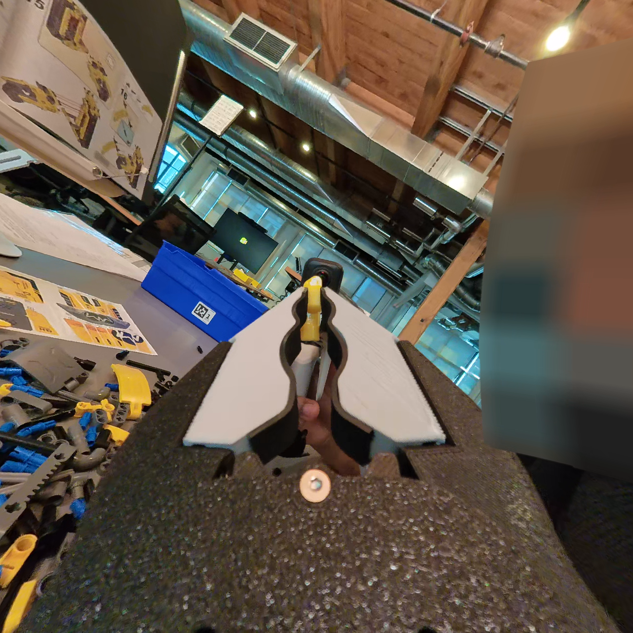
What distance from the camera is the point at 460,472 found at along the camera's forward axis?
2.28 inches

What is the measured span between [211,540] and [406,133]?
3.192 m

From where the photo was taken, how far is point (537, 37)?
1897 mm

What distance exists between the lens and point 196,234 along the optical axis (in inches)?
83.50

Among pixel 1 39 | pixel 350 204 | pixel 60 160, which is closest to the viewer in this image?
pixel 1 39

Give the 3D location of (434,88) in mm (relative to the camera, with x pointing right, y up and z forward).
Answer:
(1004, 1950, 2268)

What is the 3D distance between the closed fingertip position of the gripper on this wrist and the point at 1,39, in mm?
349

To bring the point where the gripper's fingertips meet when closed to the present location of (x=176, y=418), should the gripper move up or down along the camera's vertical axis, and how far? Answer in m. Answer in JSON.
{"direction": "down", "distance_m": 0.041}

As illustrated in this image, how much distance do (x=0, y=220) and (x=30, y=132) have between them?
227 mm

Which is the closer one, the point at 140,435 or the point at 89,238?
the point at 140,435

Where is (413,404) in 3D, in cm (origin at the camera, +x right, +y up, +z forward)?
(2.7, -2.4, 7.3)

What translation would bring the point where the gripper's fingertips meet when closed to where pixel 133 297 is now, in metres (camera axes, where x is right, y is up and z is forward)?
(-0.315, 0.019, 0.305)

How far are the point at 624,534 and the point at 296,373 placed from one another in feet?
0.786

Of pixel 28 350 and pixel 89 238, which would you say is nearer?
pixel 28 350

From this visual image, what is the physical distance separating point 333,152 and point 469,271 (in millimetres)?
2720

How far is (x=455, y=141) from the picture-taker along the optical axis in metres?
2.947

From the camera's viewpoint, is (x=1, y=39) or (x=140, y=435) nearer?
(x=140, y=435)

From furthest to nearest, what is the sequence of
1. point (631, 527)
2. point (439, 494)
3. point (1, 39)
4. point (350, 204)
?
point (350, 204)
point (1, 39)
point (631, 527)
point (439, 494)

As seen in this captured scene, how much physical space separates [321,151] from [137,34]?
4.738 m

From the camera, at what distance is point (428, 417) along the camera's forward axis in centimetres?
6.9

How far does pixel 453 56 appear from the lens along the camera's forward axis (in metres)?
2.035

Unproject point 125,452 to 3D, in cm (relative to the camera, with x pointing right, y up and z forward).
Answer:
(-4.4, -3.1, 6.1)

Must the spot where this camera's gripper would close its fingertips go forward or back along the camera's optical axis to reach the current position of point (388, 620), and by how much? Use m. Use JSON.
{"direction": "back", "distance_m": 0.115}

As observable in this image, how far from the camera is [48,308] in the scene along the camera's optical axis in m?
0.275

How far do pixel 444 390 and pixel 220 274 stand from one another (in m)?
0.729

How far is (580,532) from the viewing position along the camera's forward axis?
19.0cm

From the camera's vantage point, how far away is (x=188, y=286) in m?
0.525
